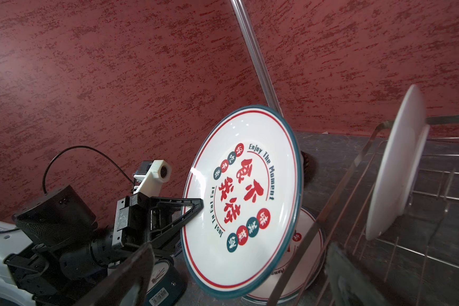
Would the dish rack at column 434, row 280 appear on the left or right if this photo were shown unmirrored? right
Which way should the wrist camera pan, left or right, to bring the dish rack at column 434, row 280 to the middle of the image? right
